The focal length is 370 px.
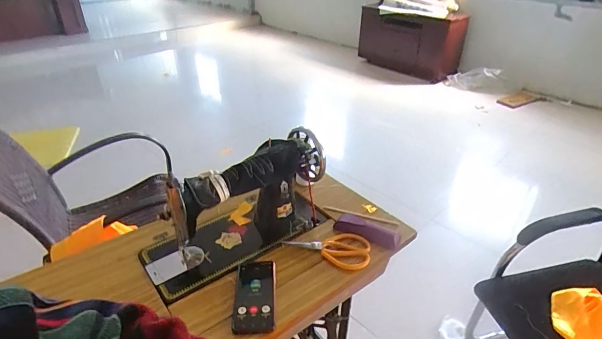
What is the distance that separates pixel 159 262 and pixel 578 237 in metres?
1.185

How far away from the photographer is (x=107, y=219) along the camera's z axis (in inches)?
44.68

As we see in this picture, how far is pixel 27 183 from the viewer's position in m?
1.237

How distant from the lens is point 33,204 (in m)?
1.152

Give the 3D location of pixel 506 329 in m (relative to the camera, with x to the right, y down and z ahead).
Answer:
(0.583, 0.454, 1.052)

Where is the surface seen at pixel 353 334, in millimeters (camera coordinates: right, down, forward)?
(195, 612, 1379)

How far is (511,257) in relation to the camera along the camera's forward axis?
3.674 feet

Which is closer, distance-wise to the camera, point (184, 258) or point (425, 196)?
point (184, 258)

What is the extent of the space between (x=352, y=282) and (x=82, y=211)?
4.007 feet

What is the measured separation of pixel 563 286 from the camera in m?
1.087

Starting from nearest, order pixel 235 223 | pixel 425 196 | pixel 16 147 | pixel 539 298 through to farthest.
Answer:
pixel 235 223 < pixel 539 298 < pixel 16 147 < pixel 425 196

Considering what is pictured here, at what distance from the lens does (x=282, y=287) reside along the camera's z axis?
0.723m

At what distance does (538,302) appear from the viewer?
1.061 metres

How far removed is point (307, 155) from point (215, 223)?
28.1 cm

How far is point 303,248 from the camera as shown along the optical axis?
0.818 m

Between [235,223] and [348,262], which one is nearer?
[348,262]

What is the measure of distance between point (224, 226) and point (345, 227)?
0.285 metres

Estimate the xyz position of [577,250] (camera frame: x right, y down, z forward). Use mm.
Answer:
(863, 252, 1159)

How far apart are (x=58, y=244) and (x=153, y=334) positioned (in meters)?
1.010

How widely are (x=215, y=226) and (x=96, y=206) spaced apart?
0.881 metres

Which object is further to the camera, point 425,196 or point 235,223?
point 425,196

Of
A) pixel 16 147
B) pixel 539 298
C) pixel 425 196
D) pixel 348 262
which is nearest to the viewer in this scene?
pixel 348 262

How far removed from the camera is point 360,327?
1410mm
